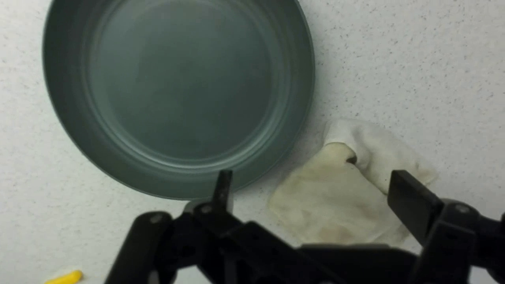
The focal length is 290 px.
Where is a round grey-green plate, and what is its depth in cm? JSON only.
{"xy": [179, 75], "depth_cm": 29.8}
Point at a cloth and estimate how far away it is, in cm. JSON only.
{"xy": [328, 202], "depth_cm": 32.4}
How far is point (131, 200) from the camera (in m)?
0.342
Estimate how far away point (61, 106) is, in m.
0.291
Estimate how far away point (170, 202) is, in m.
0.345
